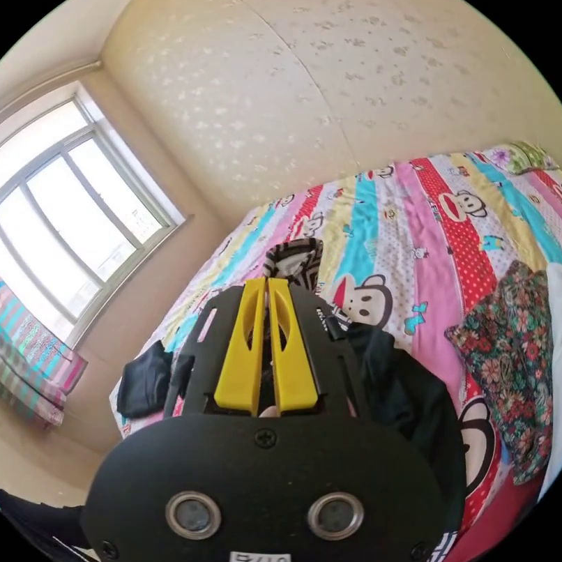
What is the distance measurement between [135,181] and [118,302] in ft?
3.874

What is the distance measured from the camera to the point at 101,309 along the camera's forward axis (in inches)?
41.58

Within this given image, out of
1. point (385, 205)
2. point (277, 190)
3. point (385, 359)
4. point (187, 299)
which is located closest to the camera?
point (385, 359)

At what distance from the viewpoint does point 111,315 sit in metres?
1.116

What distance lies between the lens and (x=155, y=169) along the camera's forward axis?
1.418 metres

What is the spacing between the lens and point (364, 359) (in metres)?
0.364

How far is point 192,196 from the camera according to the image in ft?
5.603

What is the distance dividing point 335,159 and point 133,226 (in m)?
1.798

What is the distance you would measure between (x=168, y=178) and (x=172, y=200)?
0.760 ft

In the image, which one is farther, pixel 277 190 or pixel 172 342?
pixel 277 190

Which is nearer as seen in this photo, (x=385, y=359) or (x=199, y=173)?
(x=385, y=359)

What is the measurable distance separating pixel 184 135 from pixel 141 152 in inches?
17.74

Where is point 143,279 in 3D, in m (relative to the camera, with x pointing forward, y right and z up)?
(1.342, -1.115, 0.022)

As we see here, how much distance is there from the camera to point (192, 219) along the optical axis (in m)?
1.709

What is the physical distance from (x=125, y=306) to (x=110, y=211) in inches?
35.24

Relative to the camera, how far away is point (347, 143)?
3.283 feet

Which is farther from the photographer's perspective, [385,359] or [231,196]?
[231,196]

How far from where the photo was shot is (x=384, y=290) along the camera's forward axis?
47.5cm

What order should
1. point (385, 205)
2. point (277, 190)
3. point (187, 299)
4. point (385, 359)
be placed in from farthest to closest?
point (277, 190) → point (187, 299) → point (385, 205) → point (385, 359)

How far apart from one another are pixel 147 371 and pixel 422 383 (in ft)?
2.937

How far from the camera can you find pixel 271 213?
136.4 cm

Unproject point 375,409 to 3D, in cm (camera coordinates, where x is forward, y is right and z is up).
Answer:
(28.7, 17.6, -22.9)

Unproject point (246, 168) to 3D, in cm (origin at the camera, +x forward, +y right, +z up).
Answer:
(140.3, -26.2, 90.2)
